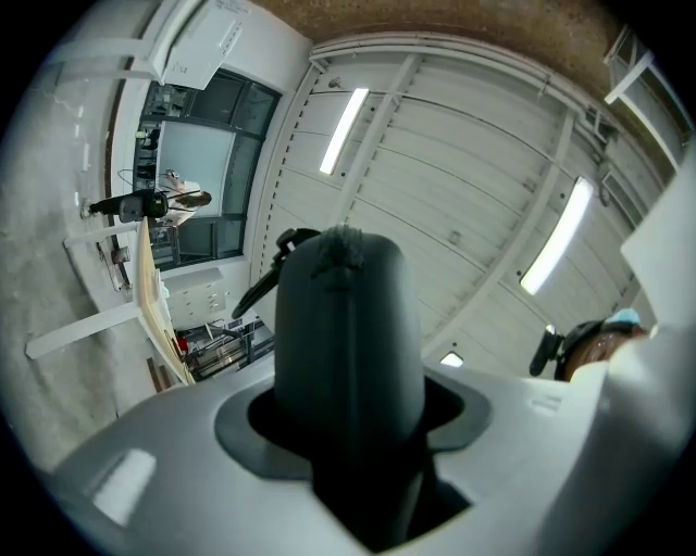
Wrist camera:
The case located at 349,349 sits 0.08 m from the camera.
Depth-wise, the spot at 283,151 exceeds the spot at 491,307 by 0.88 m.
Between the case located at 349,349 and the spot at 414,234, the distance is 2.00 m.
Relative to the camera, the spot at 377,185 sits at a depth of 1.91 m.
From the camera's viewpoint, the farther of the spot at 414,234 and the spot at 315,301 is the spot at 414,234.
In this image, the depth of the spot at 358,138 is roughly 1.83 m.
